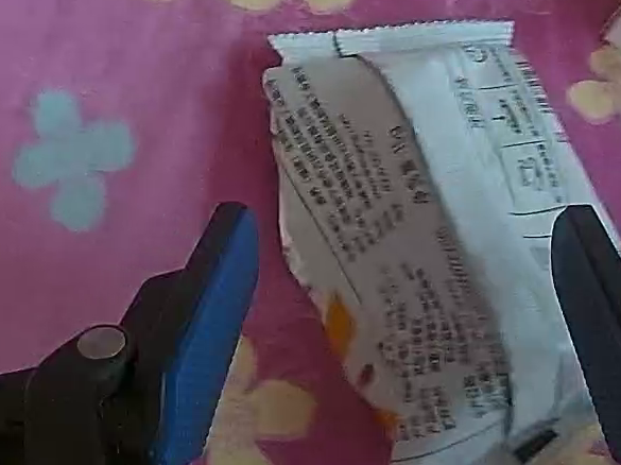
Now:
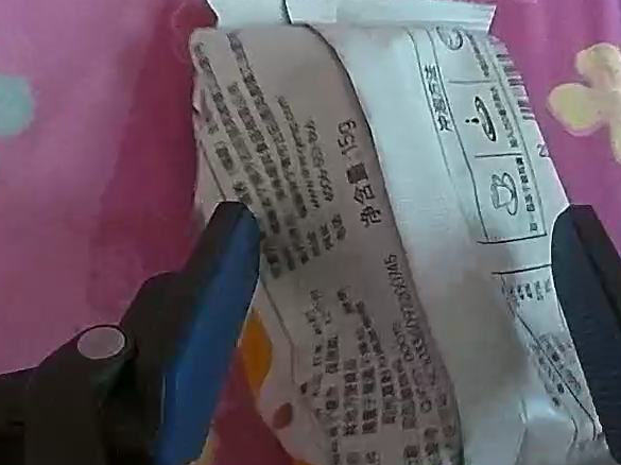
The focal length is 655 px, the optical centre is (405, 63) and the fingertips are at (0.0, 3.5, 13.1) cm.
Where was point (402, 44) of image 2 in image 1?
[436, 62]
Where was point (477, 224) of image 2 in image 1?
[509, 200]
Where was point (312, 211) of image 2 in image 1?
[375, 202]
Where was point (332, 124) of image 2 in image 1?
[385, 131]
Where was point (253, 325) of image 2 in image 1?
[334, 302]
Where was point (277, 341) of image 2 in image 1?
[356, 313]
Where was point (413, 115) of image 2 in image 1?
[449, 118]
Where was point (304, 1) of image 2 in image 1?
[351, 37]
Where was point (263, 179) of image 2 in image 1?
[334, 182]
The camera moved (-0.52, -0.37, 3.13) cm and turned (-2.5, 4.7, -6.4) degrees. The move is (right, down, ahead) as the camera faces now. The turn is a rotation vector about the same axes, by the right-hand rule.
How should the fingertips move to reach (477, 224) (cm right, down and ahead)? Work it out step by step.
In image 1: (509, 200)
Lens distortion: small
With the camera's turn undone = (509, 200) rotated by (2.5, -4.7, 6.4) degrees = (440, 177)
Shift in y = 177 - 224 = -47 px
Pixels from centre = 177 - 63 = 114 px
Depth = (focal length * move down - pixels from centre * move ahead) / shift = (655 * (-0.37) - 114 * 3.13) / (-47) = (-242.35 - 356.82) / (-47) = -599.17 / (-47) = 12.7 cm
Right of the camera = (x - centre x) * depth / focal length = (477 - 405) * 12.7 / 655 = 1.4 cm
Down from the camera = (y - centre y) * depth / focal length = (224 - 63) * 12.7 / 655 = 3.1 cm
From the fingertips = (right, down, depth) - fingertips = (1.4, 3.1, 12.7) - (0.0, 3.5, 13.1) = (1.4, -0.4, -0.4) cm
Is that point where the fingertips would close? yes
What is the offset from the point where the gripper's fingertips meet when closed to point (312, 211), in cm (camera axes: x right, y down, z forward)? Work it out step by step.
In image 1: (375, 202)
Lens distortion: small
With the camera's turn undone = (375, 202) rotated by (2.5, -4.7, 6.4) degrees = (308, 166)
Shift in y = 166 - 211 = -45 px
Pixels from centre = 166 - 63 = 103 px
Depth = (focal length * move down - pixels from centre * move ahead) / shift = (655 * (-0.37) - 103 * 3.13) / (-45) = (-242.35 - 322.39) / (-45) = -564.74 / (-45) = 12.5 cm
Right of the camera = (x - centre x) * depth / focal length = (312 - 405) * 12.5 / 655 = -1.8 cm
Down from the camera = (y - centre y) * depth / focal length = (211 - 63) * 12.5 / 655 = 2.8 cm
From the fingertips = (right, down, depth) - fingertips = (-1.8, 2.8, 12.5) - (0.0, 3.5, 13.1) = (-1.8, -0.7, -0.6) cm
Is that point where the fingertips would close? yes
